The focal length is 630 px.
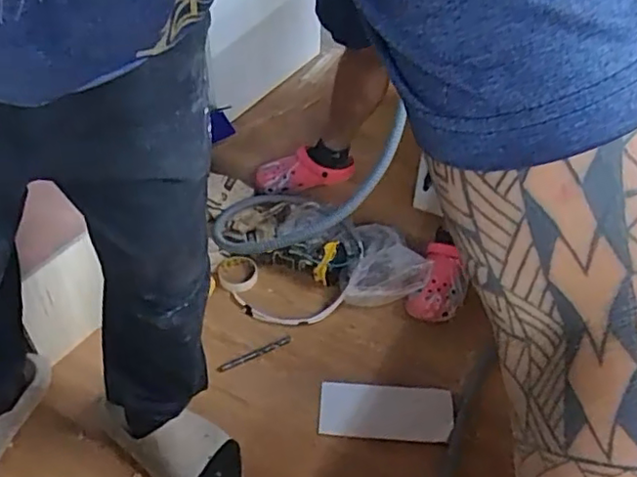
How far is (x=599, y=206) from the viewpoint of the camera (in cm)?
21.5

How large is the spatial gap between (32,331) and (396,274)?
2.305ft

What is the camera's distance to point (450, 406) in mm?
1129

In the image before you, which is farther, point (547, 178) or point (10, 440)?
point (10, 440)

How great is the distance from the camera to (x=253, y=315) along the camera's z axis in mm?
1279

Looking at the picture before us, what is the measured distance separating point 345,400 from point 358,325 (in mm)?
184

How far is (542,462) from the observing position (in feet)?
0.810

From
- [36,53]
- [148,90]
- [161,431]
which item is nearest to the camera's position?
[36,53]

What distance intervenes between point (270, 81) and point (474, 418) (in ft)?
4.012

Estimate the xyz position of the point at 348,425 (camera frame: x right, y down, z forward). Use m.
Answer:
(0.053, 0.334, 1.120)

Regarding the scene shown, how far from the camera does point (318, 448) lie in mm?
1092

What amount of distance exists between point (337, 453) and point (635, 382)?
93.0cm

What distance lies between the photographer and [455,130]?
0.743ft

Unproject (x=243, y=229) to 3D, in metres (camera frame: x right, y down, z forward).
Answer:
(-0.161, -0.020, 1.351)

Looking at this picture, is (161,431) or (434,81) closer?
(434,81)

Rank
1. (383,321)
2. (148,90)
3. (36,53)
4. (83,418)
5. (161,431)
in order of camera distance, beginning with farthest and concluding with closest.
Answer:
(383,321) > (83,418) > (161,431) > (148,90) > (36,53)

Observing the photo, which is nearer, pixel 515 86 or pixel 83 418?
pixel 515 86

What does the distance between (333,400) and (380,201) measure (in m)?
0.535

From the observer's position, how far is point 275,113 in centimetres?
180.3

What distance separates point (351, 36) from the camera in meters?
1.187

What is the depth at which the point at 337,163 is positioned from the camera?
1.550m

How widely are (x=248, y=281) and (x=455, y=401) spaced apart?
492mm

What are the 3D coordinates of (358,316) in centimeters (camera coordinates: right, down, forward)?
(8.3, 16.2, 130.9)
